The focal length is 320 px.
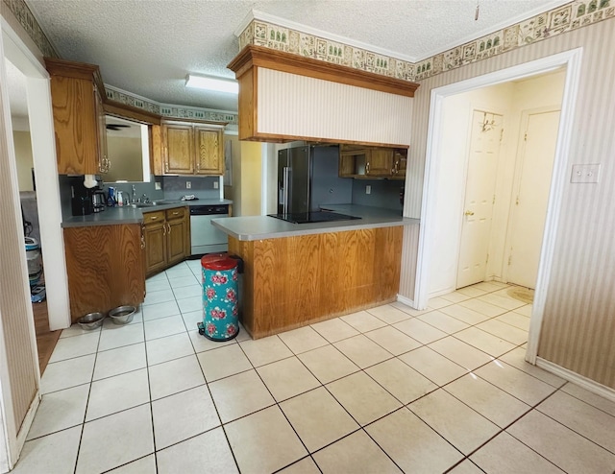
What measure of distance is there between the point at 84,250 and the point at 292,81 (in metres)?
2.29

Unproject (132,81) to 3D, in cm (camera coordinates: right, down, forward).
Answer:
(-203, -181, 375)

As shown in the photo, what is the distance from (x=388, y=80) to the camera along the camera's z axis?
2.96m

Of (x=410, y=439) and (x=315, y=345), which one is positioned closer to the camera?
(x=410, y=439)

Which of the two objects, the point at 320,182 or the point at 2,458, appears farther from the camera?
the point at 320,182

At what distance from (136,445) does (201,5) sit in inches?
103

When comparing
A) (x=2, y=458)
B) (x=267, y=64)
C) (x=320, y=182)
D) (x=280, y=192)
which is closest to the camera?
(x=2, y=458)

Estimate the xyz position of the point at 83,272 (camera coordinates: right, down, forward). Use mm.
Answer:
(-1965, 316, 2832)

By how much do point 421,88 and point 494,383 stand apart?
8.52ft

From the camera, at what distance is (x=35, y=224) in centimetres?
432

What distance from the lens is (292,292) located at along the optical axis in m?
2.79

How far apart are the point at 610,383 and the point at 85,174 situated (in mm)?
4112

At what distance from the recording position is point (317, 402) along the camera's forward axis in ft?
6.34

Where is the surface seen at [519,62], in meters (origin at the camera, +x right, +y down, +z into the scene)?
(1.52, -1.25, 2.31)

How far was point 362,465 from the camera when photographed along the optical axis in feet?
4.97

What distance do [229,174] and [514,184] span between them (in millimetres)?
5093

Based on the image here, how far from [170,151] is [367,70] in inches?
125

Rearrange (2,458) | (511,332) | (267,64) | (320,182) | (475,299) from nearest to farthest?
(2,458) < (267,64) < (511,332) < (475,299) < (320,182)

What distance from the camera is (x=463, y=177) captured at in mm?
3594

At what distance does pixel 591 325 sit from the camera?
206 centimetres

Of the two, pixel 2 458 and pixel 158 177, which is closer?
pixel 2 458

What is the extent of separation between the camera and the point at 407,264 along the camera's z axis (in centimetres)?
339

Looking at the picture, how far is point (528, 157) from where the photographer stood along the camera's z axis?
385 centimetres
